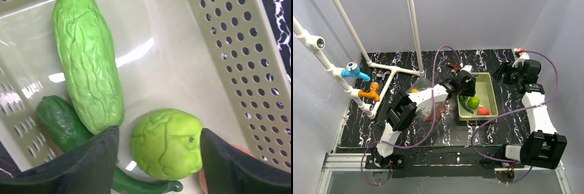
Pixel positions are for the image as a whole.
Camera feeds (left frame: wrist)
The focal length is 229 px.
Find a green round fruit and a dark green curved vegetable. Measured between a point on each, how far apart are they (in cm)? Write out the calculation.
Green round fruit: at (166, 143), depth ≈ 18.0 cm
Dark green curved vegetable: at (61, 125), depth ≈ 17.9 cm
Offset across the image ≈ 8.4 cm
Depth offset = 18.0 - 17.9 = 0.1 cm
Total distance = sqrt(offset across the image^2 + depth offset^2) = sqrt(8.4^2 + 0.1^2) = 8.4 cm
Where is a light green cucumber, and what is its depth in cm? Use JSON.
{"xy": [88, 61], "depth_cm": 16.9}
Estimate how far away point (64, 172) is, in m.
0.076
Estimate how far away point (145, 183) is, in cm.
21.7
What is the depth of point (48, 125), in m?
0.177
